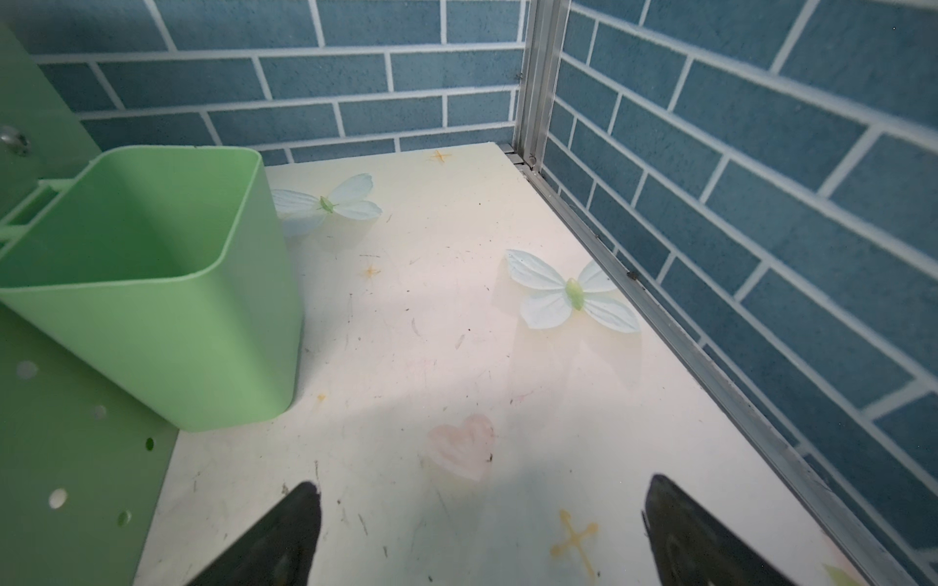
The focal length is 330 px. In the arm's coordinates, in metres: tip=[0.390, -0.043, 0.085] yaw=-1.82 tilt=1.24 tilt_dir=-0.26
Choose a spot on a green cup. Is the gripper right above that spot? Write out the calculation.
Green cup: at (152, 283)
Going straight down, the gripper lands at: (467, 553)
Error right in the image ≈ -0.101 m
Error up in the image ≈ 0.048 m
Image right, in the arm's axes = (cos(yaw), sin(yaw)) = (cos(-1.82), sin(-1.82)) = (-0.247, -0.969)
Image up, in the arm's axes = (-sin(yaw), cos(yaw)) = (0.969, -0.247)
Move = error right * image right + error up * image up = -0.101 * (-0.247, -0.969) + 0.048 * (0.969, -0.247) = (0.071, 0.086) m
Goal = tip + move = (0.390, -0.043) + (0.071, 0.086) = (0.461, 0.043) m
Distance to move = sqrt(0.071^2 + 0.086^2) = 0.112 m
Lined up (within 0.02 m)? 0.112 >= 0.02, so no
